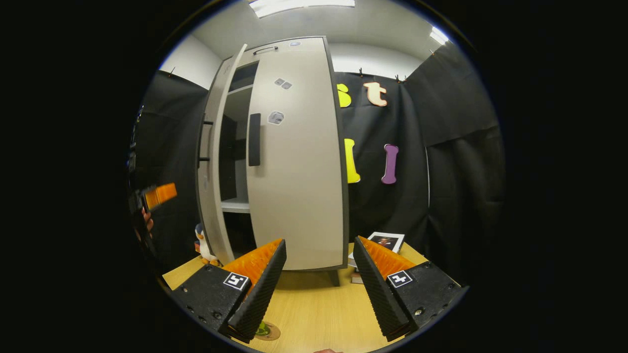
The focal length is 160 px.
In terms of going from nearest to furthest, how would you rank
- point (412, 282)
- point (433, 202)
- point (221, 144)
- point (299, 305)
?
1. point (412, 282)
2. point (299, 305)
3. point (221, 144)
4. point (433, 202)

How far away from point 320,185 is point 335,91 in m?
0.285

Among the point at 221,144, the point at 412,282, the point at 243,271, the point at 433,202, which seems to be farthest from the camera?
the point at 433,202

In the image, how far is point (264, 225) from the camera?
14.56 inches

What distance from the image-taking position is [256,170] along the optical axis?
1.223 feet

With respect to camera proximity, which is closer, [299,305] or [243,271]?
[243,271]

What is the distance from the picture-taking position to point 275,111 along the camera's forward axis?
377 millimetres

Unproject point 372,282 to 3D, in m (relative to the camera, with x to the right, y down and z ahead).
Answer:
(0.040, 0.078, 0.081)

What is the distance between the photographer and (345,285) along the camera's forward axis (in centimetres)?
42.8

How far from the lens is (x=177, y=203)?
2.083 feet

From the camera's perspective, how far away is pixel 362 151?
0.942 meters

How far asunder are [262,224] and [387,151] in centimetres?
90.1

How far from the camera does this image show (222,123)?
0.636m

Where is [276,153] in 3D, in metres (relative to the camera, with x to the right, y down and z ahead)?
(-0.087, -0.063, 0.375)

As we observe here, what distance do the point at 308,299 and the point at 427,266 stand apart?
480mm

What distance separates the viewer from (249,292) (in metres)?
0.064

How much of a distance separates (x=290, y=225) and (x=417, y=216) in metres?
1.015

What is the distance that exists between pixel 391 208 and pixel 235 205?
0.934m

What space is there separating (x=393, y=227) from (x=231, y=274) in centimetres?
113.9

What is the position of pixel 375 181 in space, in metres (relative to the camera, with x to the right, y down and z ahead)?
(0.384, 0.029, 0.968)

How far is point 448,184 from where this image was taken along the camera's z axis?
79.5cm

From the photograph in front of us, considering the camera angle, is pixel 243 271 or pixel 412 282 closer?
pixel 412 282

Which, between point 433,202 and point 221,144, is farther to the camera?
point 433,202
